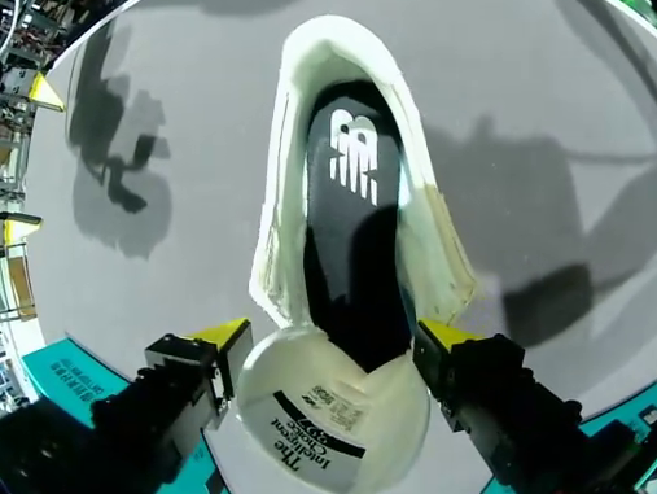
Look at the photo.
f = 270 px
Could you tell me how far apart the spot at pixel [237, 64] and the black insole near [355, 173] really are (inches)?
7
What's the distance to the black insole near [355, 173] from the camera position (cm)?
17
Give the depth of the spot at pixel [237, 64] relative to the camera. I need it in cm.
21
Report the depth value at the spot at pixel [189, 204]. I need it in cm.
24
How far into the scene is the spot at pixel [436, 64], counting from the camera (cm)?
18
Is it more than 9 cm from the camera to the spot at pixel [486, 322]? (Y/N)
Y
